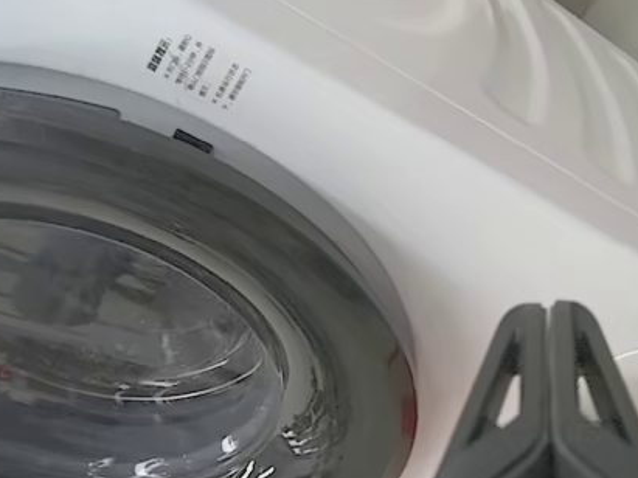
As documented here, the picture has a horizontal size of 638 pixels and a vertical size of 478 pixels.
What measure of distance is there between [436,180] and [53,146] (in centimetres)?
19.7

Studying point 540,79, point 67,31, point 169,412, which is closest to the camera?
point 67,31

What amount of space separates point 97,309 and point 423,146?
25.5cm

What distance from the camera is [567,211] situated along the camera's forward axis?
0.456 meters

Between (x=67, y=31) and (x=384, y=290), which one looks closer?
(x=67, y=31)

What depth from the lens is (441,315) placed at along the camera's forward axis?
1.705 feet

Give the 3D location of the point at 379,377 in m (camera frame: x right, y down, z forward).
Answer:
(0.040, 0.090, 0.502)

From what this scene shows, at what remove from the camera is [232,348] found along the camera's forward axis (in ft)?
1.938

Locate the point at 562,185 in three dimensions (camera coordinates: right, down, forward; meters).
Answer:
(0.156, -0.034, 0.476)

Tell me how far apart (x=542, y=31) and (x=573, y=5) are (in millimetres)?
480

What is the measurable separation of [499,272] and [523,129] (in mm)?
100

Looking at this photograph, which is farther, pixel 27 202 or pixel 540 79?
pixel 540 79

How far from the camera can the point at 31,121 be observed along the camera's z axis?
40.5 cm

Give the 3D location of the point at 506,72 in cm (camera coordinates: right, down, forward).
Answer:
(13.9, -12.6, 55.9)

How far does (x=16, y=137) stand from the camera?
1.346ft

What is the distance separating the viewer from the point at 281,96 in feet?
1.399

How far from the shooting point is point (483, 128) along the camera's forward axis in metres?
0.475

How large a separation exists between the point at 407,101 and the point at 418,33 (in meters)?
0.099

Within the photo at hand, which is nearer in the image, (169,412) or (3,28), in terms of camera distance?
(3,28)

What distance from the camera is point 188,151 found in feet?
1.390

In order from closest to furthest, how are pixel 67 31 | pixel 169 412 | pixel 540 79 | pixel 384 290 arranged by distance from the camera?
pixel 67 31 < pixel 384 290 < pixel 540 79 < pixel 169 412

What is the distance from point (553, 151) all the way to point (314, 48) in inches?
7.16

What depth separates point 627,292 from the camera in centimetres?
49.0
